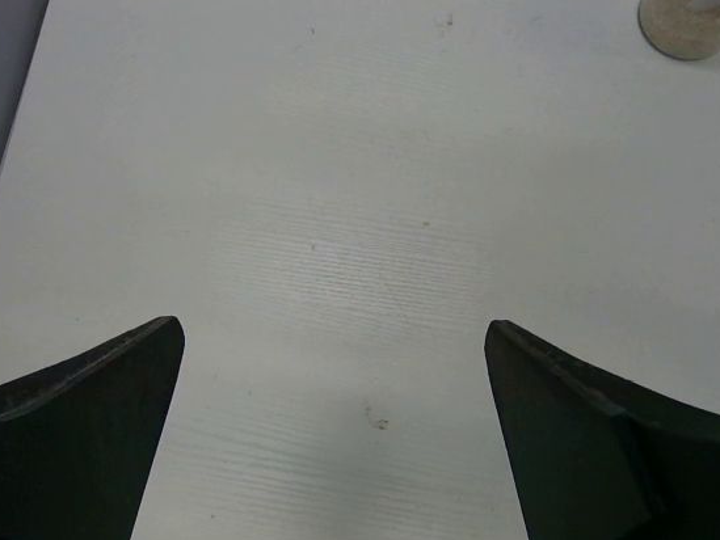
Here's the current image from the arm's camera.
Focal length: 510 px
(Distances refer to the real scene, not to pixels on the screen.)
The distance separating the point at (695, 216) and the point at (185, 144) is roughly 337 mm.
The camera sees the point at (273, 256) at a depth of 329 mm.
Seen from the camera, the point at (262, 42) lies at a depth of 351 mm.
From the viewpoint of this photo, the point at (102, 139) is 342 mm away.
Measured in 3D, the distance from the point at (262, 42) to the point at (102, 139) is 128 mm.
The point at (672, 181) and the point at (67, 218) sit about 398 mm from each other.
